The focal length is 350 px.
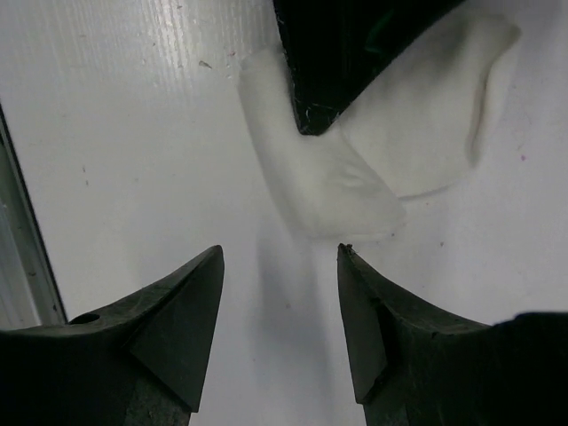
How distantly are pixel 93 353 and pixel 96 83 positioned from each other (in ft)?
0.560

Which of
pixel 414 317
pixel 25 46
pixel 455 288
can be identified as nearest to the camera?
pixel 414 317

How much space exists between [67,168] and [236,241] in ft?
0.335

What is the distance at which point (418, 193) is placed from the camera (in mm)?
203

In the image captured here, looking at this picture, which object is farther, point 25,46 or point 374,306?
point 25,46

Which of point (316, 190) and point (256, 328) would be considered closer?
point (316, 190)

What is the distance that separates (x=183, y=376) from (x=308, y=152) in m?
0.125

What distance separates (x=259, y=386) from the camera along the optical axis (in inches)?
9.21

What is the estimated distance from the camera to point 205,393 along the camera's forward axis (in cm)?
23.4

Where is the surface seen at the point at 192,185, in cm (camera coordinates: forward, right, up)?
(19.7, -5.6, 1.4)

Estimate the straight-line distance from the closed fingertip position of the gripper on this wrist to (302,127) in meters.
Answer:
0.064

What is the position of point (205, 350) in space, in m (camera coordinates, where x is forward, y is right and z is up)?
(0.120, -0.030, -0.048)

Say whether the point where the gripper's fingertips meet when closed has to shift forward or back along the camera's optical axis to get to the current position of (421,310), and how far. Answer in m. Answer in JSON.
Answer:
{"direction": "back", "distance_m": 0.068}

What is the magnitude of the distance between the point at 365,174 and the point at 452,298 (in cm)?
10.3

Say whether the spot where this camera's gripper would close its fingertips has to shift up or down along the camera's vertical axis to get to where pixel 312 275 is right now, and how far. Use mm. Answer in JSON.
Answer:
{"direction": "down", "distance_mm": 21}

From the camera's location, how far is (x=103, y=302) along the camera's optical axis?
21.4 centimetres

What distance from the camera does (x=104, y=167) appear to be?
0.630ft

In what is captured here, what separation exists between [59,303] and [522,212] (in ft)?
0.946

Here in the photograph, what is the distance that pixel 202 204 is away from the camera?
0.655 ft

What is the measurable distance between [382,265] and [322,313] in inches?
1.90

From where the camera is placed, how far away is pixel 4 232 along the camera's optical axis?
0.198 metres

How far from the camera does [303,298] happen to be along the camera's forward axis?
0.218m

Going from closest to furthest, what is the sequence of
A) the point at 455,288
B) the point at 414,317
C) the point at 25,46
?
the point at 414,317 → the point at 25,46 → the point at 455,288

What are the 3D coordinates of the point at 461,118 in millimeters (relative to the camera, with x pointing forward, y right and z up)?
(193, 95, 52)

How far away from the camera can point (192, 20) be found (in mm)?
175

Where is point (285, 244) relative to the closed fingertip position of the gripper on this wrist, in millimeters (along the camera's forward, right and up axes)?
(59, 2, -1)
